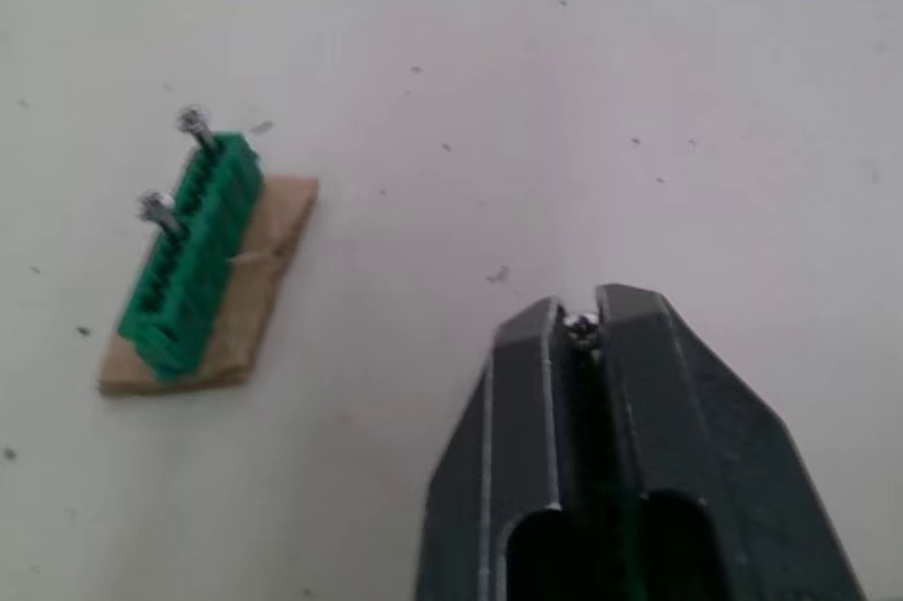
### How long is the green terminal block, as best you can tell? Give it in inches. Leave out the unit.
1.6

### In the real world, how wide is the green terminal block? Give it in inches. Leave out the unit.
0.5

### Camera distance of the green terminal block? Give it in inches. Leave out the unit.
4.5

